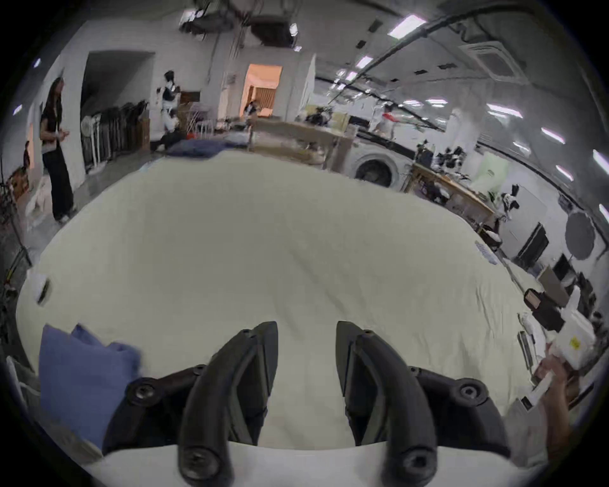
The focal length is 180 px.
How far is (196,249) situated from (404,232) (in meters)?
0.618

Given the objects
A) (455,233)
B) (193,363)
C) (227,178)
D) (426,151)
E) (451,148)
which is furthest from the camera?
(451,148)

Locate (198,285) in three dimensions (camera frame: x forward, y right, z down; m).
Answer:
(0.251, -0.169, 0.066)

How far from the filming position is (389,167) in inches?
54.13

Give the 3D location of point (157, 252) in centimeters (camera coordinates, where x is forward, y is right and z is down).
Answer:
(26.6, -27.7, 1.6)

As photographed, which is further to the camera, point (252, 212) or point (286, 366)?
point (252, 212)

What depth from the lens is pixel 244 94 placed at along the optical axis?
4.378 m

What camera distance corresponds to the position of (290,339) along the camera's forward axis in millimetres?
233

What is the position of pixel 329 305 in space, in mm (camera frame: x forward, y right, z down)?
(290, 42, 104)

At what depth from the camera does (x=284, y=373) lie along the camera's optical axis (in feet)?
0.636

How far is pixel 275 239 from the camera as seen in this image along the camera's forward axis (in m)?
0.380

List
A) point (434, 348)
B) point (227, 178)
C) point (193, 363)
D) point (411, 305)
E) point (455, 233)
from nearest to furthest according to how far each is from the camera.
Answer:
1. point (193, 363)
2. point (434, 348)
3. point (411, 305)
4. point (227, 178)
5. point (455, 233)

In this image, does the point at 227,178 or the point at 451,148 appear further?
the point at 451,148

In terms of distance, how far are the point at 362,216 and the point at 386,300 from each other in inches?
12.65

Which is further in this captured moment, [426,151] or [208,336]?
[426,151]

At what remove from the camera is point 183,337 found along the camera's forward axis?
18.5 centimetres

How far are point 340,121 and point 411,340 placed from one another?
318.83 inches

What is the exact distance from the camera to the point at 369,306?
31.0cm

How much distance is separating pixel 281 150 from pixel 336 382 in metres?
1.892

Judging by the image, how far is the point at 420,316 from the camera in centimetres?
31.0

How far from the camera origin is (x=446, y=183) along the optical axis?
1.379m

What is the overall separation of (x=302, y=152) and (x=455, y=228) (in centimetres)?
156.7

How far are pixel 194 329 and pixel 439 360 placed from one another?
0.426 m
